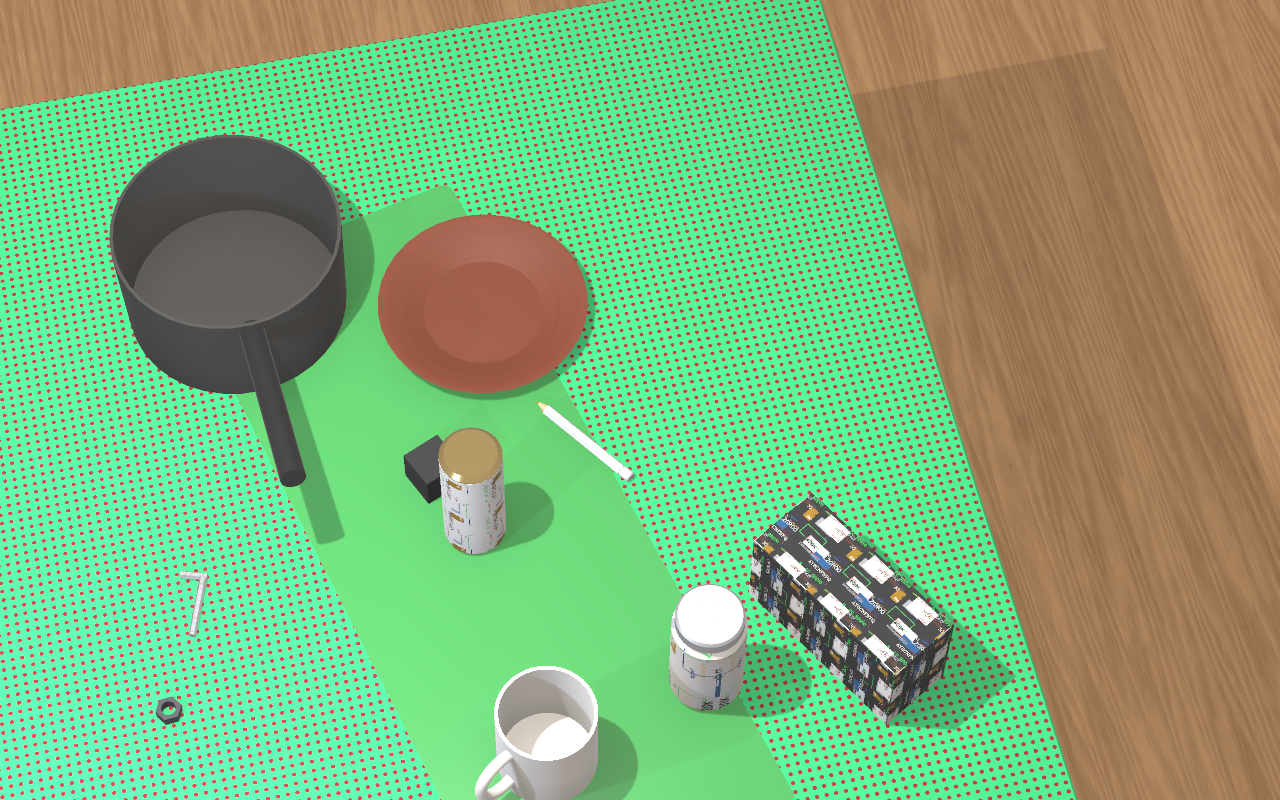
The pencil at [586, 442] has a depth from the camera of 284 cm.
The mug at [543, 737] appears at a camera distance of 271 cm.
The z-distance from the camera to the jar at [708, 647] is 262 cm.
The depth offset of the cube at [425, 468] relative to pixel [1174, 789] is -84 cm.
